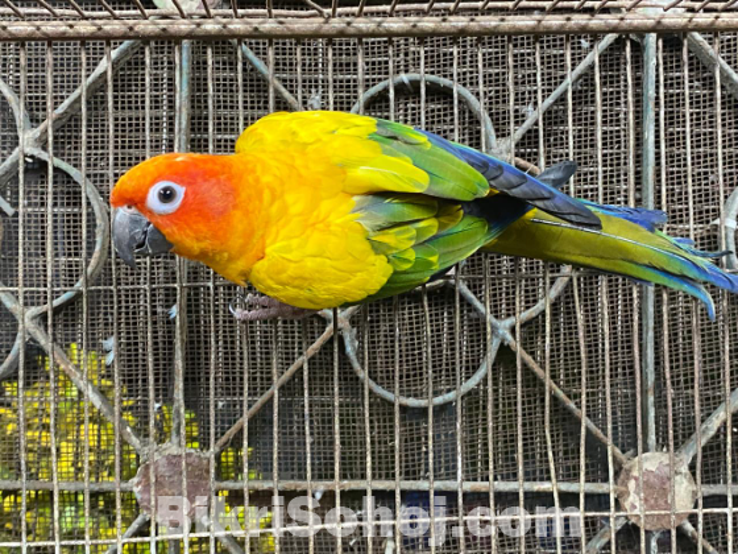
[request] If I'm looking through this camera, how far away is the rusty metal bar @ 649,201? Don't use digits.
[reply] Forty centimetres
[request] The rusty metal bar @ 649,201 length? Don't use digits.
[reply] Twenty centimetres
